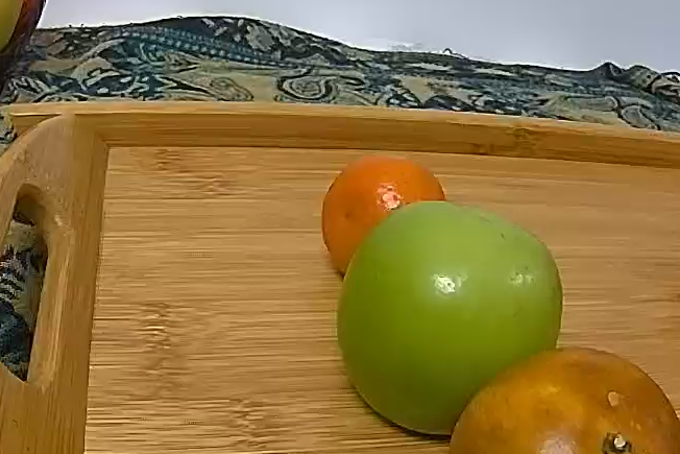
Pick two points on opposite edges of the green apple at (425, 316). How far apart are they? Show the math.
Real size: about 5.9 cm
Edge pixels: (350, 378), (529, 233)
Size in the image = sqrt((529 - 350)^2 + (378 - 233)^2) = 230 px
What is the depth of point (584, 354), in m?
0.160
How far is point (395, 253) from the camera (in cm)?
18.7
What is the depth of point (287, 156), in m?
0.330
